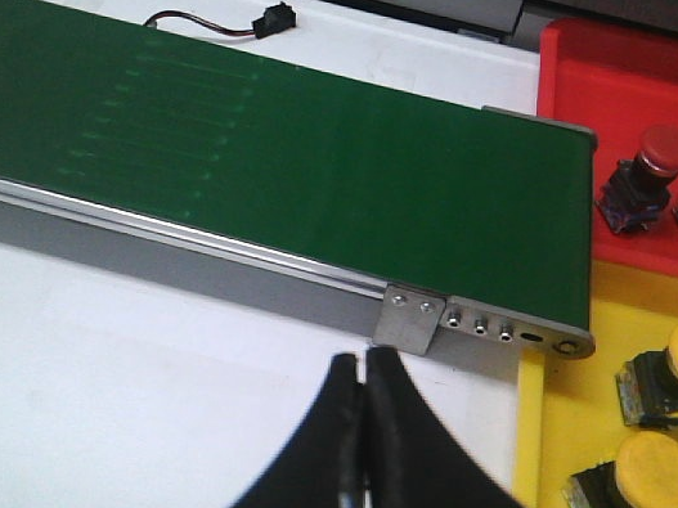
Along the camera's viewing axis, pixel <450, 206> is 37.3 cm out.
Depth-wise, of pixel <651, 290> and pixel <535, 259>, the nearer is pixel <535, 259>.
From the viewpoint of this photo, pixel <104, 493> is 34.4 cm away.
